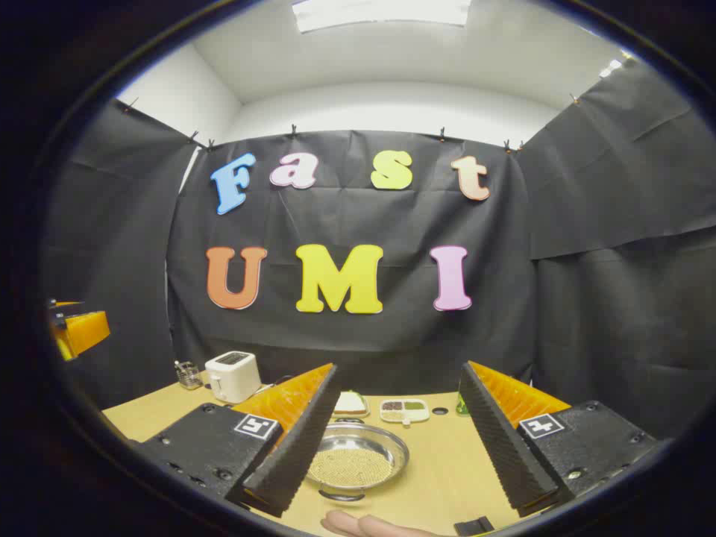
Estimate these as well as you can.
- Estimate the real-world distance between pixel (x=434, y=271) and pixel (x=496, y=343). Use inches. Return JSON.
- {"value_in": 18.6}
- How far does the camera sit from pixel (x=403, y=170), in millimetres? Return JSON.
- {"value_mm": 1127}
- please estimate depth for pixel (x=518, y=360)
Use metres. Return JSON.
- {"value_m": 0.845}
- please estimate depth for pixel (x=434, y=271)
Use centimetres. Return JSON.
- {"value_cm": 100.4}
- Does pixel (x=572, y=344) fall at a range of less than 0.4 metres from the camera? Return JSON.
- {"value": false}
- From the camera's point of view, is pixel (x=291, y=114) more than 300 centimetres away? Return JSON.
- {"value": false}
